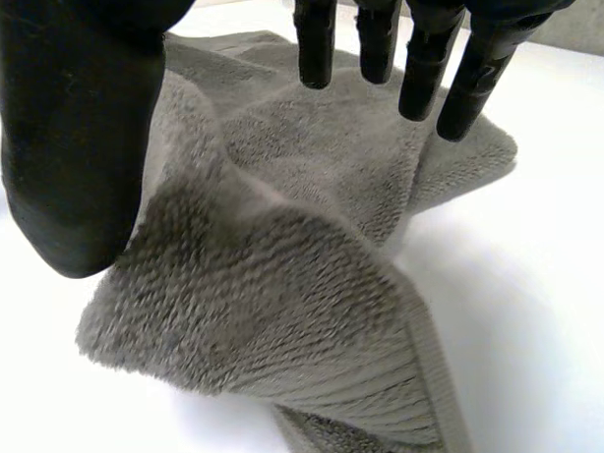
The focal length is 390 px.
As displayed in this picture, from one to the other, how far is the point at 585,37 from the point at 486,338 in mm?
571

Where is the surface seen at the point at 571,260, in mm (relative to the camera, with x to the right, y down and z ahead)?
(194, 25, 278)

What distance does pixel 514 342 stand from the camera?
23.4 centimetres

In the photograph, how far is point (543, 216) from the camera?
30.9cm

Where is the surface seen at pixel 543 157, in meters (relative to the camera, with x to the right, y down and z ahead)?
(0.231, -0.066, 0.367)

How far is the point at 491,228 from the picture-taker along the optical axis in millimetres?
295

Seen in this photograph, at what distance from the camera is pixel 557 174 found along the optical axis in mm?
348

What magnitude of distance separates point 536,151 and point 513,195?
8.3 centimetres

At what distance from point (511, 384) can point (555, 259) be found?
110 mm

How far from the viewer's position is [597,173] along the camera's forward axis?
0.35m

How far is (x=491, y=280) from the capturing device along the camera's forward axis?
26.4 cm

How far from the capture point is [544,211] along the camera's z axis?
0.31m

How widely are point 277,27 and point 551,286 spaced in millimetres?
663

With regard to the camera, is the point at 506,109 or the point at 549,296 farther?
the point at 506,109

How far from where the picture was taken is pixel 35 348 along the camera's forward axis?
223mm

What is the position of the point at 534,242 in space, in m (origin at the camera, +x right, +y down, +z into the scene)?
(0.174, 0.012, 0.289)

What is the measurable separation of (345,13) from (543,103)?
497 millimetres

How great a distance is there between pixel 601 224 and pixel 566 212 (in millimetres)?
26

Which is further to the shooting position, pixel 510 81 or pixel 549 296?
pixel 510 81

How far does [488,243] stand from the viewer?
28.5 cm
